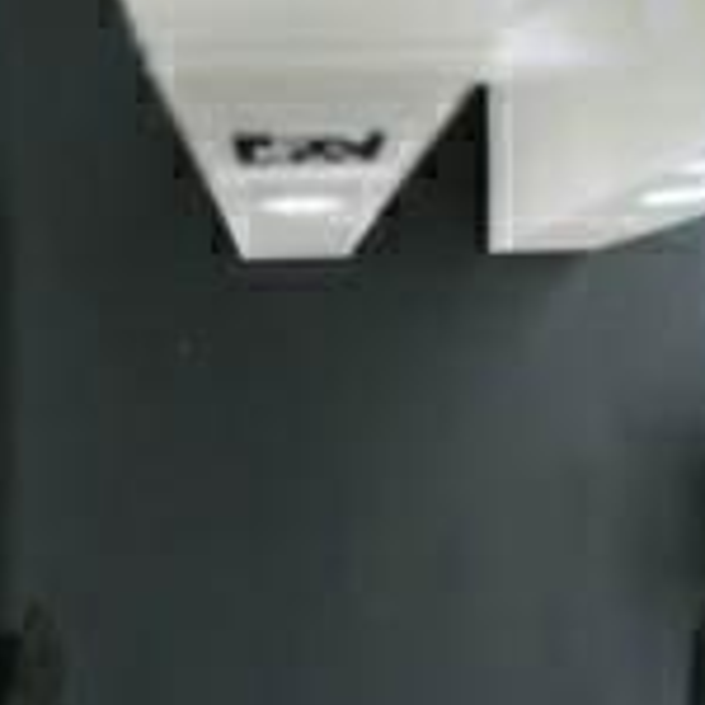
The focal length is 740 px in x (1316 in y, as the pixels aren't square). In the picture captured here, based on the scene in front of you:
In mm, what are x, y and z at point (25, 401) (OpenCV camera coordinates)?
(-89, 8, 201)

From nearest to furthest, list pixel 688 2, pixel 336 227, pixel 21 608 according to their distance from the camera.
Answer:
pixel 688 2, pixel 336 227, pixel 21 608

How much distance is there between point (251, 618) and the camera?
0.21 meters

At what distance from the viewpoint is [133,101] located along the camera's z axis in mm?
203

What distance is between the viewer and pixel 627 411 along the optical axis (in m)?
0.21

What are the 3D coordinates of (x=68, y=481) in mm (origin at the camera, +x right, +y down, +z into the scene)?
(-77, 20, 202)

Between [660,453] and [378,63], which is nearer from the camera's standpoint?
[378,63]

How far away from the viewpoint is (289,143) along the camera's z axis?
3.75 inches

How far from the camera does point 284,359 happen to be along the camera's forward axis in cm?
20.7

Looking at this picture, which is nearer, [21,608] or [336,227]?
[336,227]

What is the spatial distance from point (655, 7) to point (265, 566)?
0.451 feet

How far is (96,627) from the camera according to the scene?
203 millimetres

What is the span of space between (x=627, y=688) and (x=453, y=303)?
7.8 centimetres

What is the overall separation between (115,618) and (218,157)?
0.412 ft

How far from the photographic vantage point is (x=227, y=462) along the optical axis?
0.674ft

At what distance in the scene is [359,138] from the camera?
9.4 centimetres

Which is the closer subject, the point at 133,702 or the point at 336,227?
the point at 336,227

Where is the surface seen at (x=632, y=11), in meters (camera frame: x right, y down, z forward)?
(0.040, -0.028, 0.108)

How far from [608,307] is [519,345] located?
0.03 metres

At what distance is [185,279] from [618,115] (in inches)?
4.71

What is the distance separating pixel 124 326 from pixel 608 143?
0.13 m

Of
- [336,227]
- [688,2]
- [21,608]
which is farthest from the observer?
[21,608]

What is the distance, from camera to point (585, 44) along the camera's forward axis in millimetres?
109
